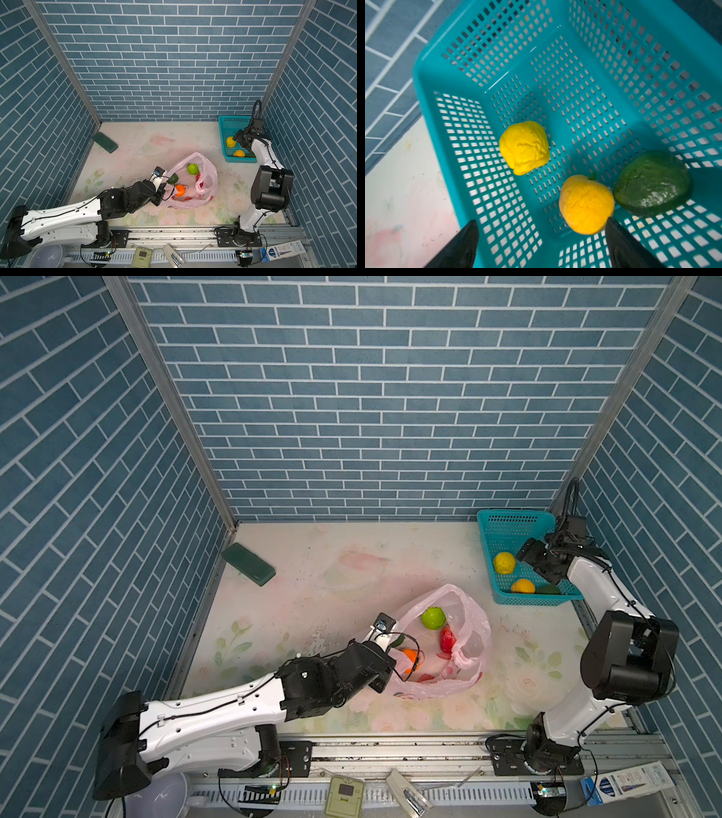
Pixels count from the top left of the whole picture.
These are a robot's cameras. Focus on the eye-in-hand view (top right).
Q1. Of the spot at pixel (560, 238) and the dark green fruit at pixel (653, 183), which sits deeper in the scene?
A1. spot at pixel (560, 238)

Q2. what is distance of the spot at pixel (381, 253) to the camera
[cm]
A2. 34.2

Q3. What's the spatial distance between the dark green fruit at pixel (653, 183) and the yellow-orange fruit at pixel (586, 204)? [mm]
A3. 69

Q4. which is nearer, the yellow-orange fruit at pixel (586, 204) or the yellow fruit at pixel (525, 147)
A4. yellow-orange fruit

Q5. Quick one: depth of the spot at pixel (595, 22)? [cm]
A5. 19.6

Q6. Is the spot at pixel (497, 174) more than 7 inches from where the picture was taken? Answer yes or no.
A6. yes

